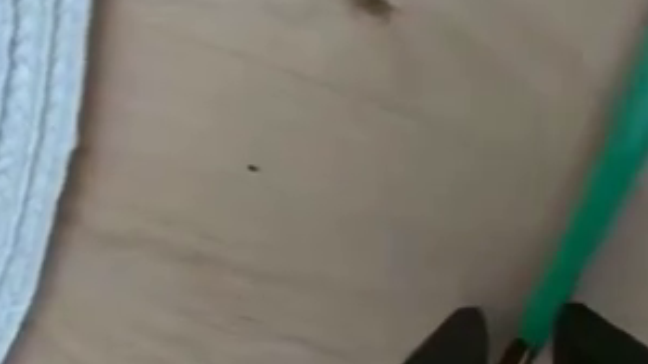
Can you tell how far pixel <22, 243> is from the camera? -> Approx. 0.108 m
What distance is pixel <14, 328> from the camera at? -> Approx. 0.111 m
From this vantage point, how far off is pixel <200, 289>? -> Approx. 0.105 m
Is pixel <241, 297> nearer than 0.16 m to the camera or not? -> Yes
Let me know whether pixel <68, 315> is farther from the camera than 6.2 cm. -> Yes
